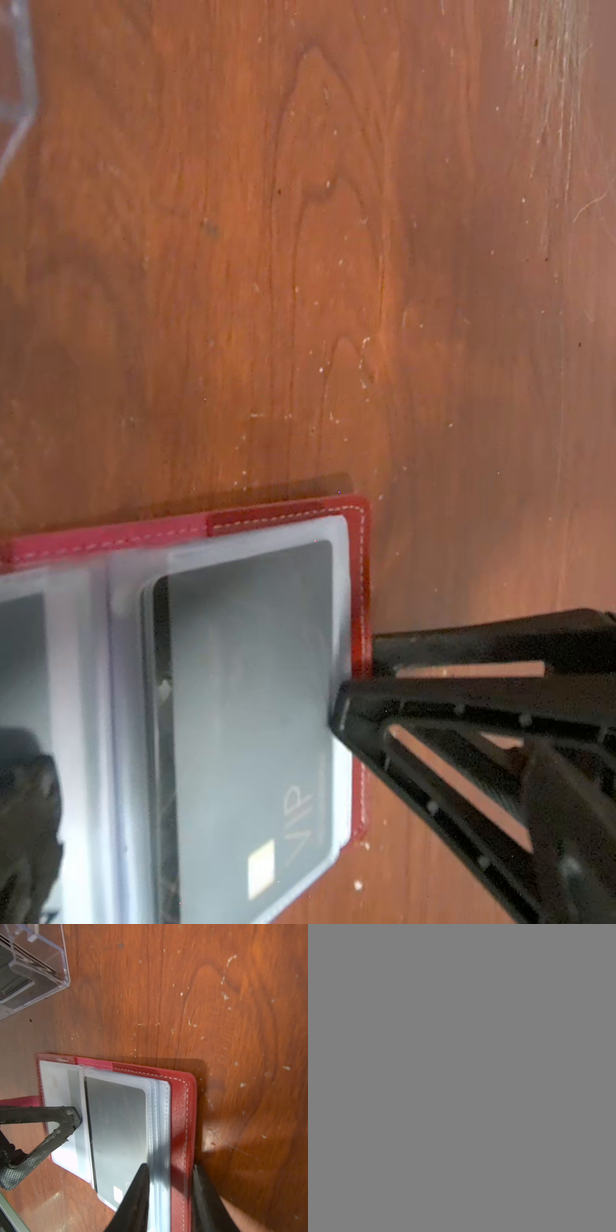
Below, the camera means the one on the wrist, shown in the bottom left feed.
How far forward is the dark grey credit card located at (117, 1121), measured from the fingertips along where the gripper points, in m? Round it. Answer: Approx. 0.02 m.
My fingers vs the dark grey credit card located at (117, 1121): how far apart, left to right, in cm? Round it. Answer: Left: 3 cm.
